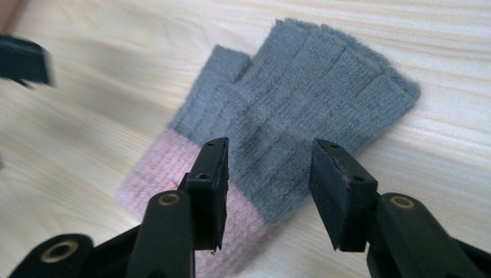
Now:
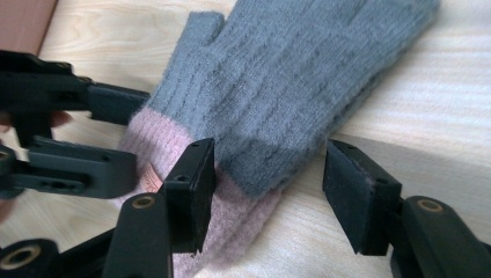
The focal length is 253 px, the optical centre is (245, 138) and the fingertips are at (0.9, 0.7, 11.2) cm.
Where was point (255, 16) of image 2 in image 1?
[279, 67]
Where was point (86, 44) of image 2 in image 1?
[80, 33]
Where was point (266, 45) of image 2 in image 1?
[289, 97]
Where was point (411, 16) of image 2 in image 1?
[402, 103]
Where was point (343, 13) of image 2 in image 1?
[353, 86]
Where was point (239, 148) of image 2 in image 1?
[261, 183]
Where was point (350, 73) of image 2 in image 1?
[355, 137]
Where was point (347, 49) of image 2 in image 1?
[354, 116]
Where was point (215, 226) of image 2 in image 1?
[232, 243]
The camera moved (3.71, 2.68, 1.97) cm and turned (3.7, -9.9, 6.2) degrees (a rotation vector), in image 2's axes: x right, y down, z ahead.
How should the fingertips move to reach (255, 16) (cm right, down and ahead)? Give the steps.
Same point in image 1: (279, 67)
Lens distortion: small
Corrected for the turn = (279, 67) rotated by (-3.7, 9.9, -6.2) degrees = (317, 76)
Parallax in x = 317 - 255 = 62 px
Pixels from centre = 317 - 245 = 72 px
Depth = (focal length · move right - pixels from centre · move ahead) / parallax = (253 · 3.71 - 72 · 1.97) / 62 = (938.63 - 141.84) / 62 = 796.79 / 62 = 12.9 cm
Right of the camera = (x - centre x) · depth / focal length = (255 - 245) · 12.9 / 253 = 0.5 cm
Down from the camera = (y - centre y) · depth / focal length = (16 - 138) · 12.9 / 253 = -6.2 cm
From the fingertips = (right, down, depth) - fingertips = (0.5, -6.2, 12.9) - (0.9, 0.7, 11.2) = (-0.4, -6.9, 1.7) cm
Is that point where the fingertips would close? no
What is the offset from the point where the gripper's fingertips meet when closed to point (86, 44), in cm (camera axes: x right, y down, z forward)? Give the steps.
Same point in image 1: (80, 33)
Lens distortion: small
Corrected for the turn = (80, 33) rotated by (-3.7, 9.9, -6.2) degrees = (131, 74)
Parallax in x = 131 - 86 = 45 px
Pixels from centre = 131 - 245 = -114 px
Depth = (focal length · move right - pixels from centre · move ahead) / parallax = (253 · 3.71 - (-114) · 1.97) / 45 = (938.63 - (-224.58)) / 45 = 1163.21 / 45 = 25.8 cm
Right of the camera ≈ -16.4 cm
Down from the camera ≈ -9.7 cm
From the fingertips = (right, down, depth) - fingertips = (-16.4, -9.7, 25.8) - (0.9, 0.7, 11.2) = (-17.3, -10.4, 14.6) cm
Is that point where the fingertips would close? no
